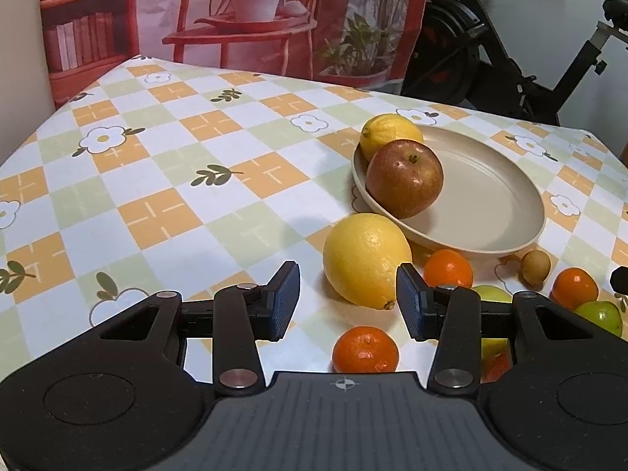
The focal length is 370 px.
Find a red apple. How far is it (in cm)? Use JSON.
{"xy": [405, 179], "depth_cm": 27.4}
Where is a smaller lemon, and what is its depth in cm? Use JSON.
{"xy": [388, 137], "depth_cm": 32.2}
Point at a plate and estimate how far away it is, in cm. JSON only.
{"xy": [491, 206], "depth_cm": 34.6}
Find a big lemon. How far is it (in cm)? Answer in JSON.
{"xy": [366, 260], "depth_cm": 21.2}
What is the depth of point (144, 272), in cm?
22.2
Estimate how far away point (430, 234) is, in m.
0.30
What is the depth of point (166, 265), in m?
0.23
